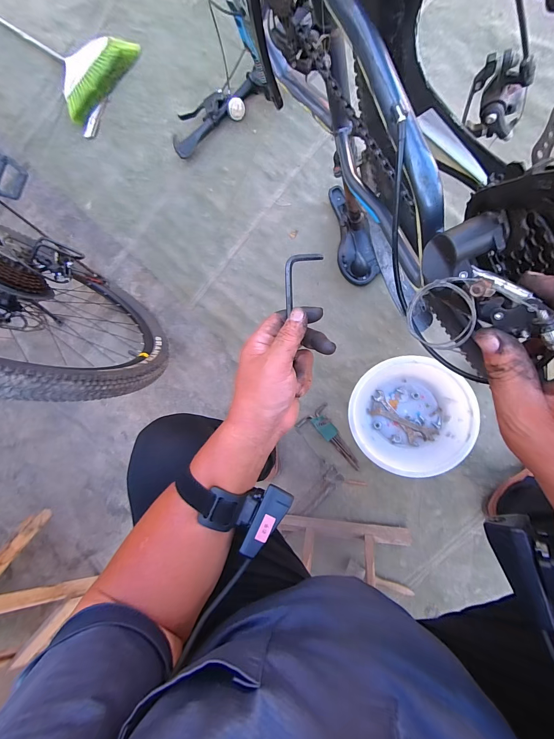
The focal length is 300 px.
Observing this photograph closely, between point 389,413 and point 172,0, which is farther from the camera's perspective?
point 172,0

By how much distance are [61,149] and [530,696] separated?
1545 millimetres

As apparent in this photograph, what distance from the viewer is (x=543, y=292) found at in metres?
0.177

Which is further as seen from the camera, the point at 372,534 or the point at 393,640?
the point at 372,534

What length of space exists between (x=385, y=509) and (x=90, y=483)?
86.5 centimetres

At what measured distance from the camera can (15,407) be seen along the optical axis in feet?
3.335

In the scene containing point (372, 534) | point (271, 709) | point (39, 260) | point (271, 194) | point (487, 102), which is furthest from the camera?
point (271, 194)

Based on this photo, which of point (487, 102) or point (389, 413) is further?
point (389, 413)

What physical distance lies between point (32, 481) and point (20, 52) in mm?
1406

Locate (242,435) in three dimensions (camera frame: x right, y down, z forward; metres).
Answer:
(-0.033, 0.062, 0.282)

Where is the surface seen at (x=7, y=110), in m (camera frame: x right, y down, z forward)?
(-0.873, -0.840, 0.971)

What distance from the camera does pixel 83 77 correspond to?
86.5 cm

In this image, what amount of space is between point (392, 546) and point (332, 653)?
1.890 feet

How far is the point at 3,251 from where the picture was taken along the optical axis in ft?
1.764

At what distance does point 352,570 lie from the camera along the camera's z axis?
2.301 feet

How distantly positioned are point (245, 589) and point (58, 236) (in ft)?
3.533

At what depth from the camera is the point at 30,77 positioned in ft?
3.129

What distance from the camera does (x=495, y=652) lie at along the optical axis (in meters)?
0.332

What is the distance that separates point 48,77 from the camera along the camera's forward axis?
953 millimetres

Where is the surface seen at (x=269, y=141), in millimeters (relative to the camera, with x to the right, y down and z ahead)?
(-21, -612, 804)

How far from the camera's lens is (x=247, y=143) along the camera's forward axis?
2.669 ft

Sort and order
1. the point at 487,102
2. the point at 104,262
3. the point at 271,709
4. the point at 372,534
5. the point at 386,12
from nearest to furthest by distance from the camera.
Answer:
the point at 271,709
the point at 386,12
the point at 487,102
the point at 372,534
the point at 104,262

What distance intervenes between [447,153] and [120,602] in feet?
1.680
